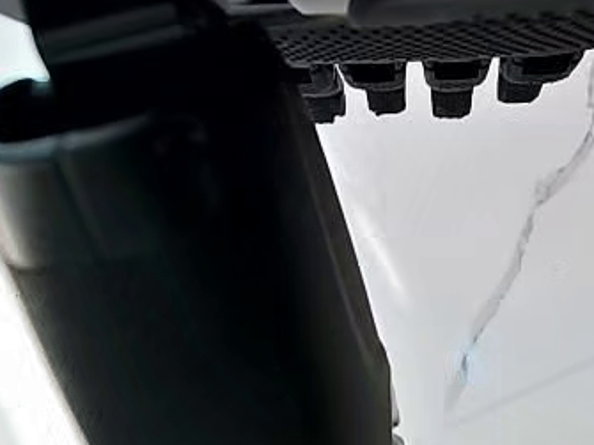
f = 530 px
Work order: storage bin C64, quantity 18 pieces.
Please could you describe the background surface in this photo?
It is a white, slightly glossy surface with grey marble-like veining.

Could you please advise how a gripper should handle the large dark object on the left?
Approach it slowly and grip it gently but firmly, since its dark surface makes its edges hard to see.

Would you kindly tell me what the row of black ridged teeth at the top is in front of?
A pale surface with grey veins

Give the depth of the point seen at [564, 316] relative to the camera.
approximately 47.1 centimetres

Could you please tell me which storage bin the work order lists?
Bin C64

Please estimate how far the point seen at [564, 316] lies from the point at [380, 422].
approximately 47.0 centimetres

